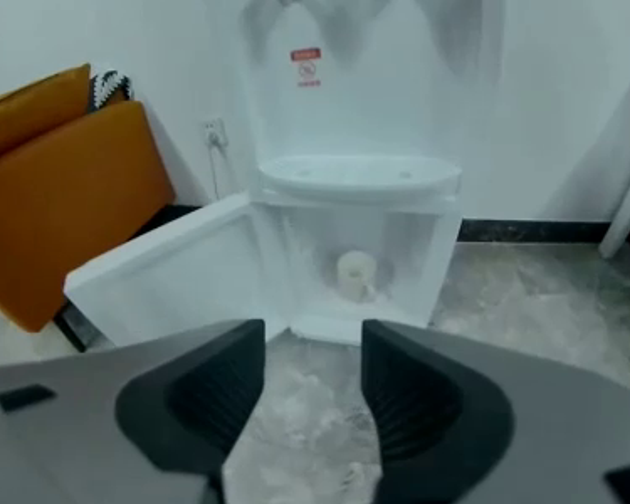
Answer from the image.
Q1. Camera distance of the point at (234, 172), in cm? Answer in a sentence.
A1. The z-distance from the camera to the point at (234, 172) is 77.4 centimeters.

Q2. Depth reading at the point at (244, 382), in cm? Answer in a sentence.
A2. The distance between the lens and the point at (244, 382) is 10.1 centimeters.

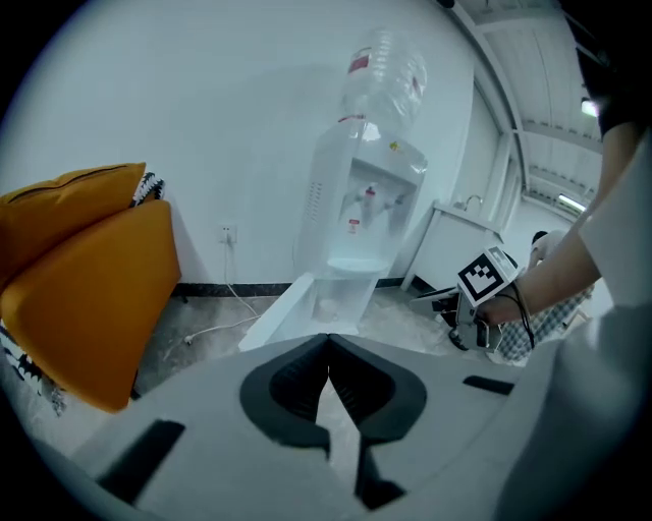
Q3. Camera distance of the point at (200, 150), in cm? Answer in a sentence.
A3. The z-distance from the camera to the point at (200, 150) is 42.8 centimeters.

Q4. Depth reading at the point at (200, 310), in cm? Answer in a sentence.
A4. The distance between the lens and the point at (200, 310) is 65.8 centimeters.

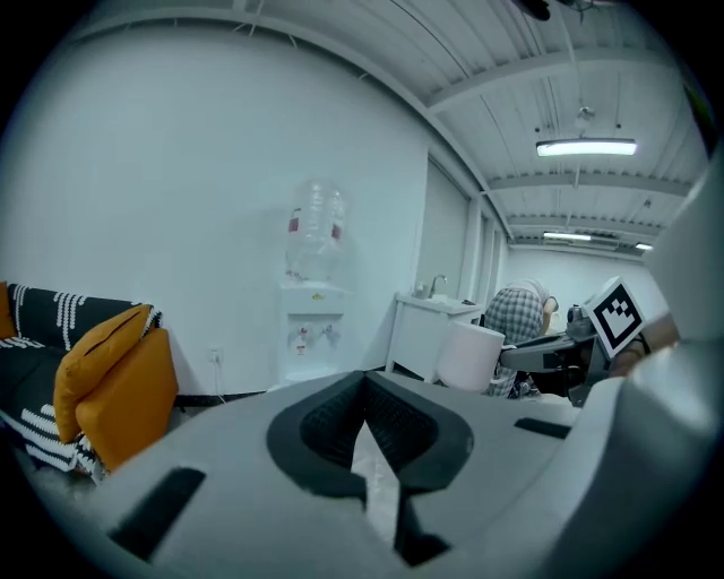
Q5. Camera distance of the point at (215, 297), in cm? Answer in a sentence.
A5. The z-distance from the camera to the point at (215, 297) is 73.9 centimeters.

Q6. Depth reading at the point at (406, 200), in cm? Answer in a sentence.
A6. The distance between the lens and the point at (406, 200) is 141.8 centimeters.

